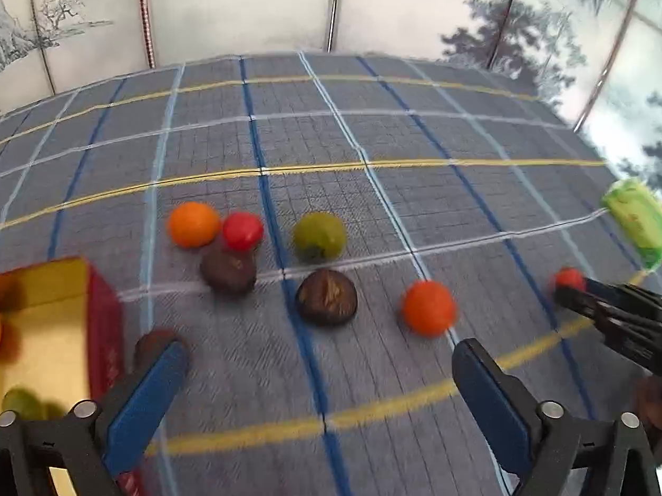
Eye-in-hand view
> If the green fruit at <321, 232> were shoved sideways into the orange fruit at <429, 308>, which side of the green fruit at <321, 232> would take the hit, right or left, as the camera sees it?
Right
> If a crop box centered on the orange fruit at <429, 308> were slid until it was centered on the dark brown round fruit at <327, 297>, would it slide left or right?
Left
